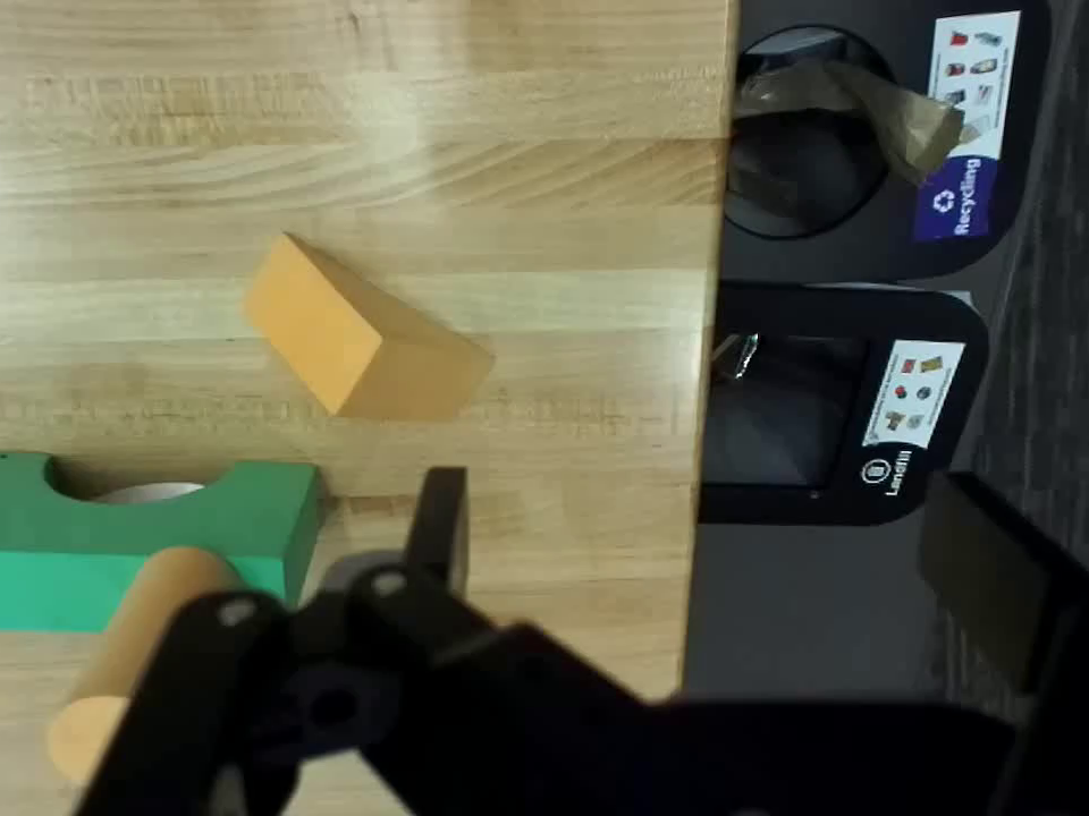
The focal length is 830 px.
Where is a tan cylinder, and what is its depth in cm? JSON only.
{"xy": [183, 574], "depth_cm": 29.0}
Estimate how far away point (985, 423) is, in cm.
145.9
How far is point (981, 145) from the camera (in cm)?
77.8
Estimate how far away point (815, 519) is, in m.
0.956
